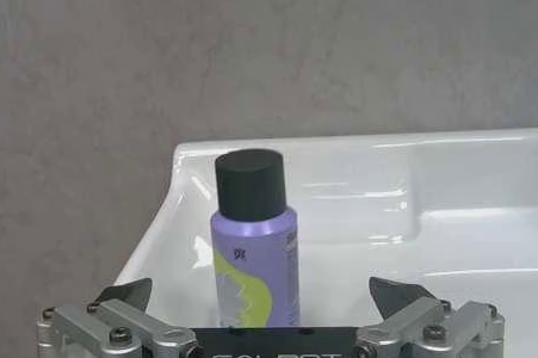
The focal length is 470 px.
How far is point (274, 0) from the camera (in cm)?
40.2
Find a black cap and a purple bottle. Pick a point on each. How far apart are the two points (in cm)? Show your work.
Black cap: at (249, 173), depth: about 21.6 cm
Purple bottle: at (254, 244), depth: about 22.2 cm
Difference across the image: about 3.3 cm
Depth difference = 22.2 - 21.6 = 0.6 cm
Distance = sqrt(difference across the image^2 + depth difference^2) = sqrt(3.3^2 + 0.6^2) = 3.4 cm
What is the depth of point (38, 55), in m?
0.44
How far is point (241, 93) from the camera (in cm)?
43.4
